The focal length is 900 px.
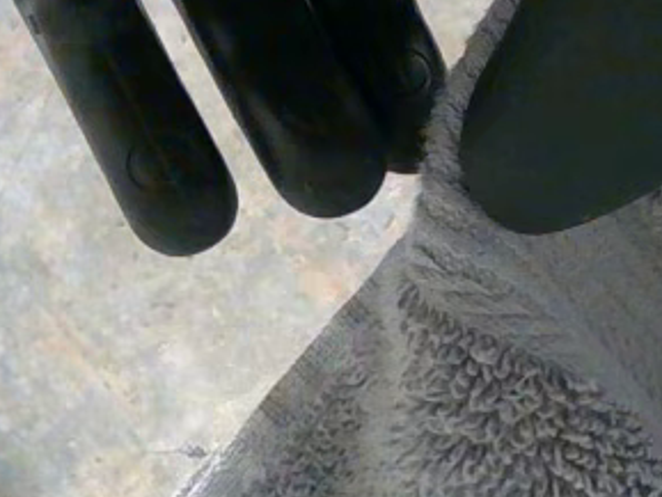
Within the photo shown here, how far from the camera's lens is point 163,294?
2.040 feet

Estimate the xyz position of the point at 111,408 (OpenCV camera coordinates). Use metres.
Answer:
(-0.145, 0.107, 0.626)

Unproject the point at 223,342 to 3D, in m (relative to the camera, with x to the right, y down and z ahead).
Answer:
(-0.071, 0.063, 0.621)

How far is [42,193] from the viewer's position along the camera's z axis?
623mm

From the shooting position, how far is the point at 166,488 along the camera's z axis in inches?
24.65

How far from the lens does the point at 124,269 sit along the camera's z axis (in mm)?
622

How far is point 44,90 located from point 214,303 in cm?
18.1

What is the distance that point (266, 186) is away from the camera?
24.26 inches

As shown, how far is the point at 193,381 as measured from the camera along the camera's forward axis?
62.3 centimetres

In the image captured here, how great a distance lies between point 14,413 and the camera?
62.9 centimetres

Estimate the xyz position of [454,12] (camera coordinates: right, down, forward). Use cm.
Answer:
(8.5, -16.2, 60.9)

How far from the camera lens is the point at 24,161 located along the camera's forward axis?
2.042 feet

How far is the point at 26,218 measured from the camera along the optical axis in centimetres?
62.4
